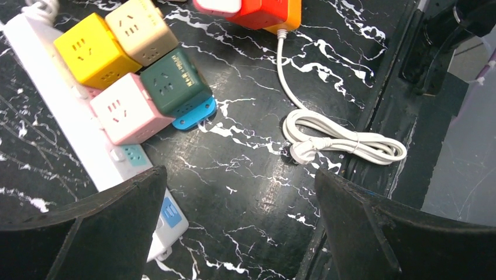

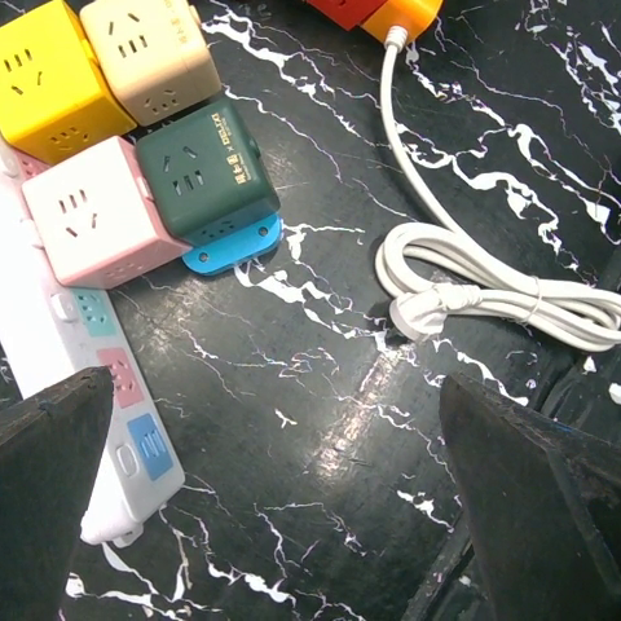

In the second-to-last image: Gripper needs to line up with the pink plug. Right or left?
left
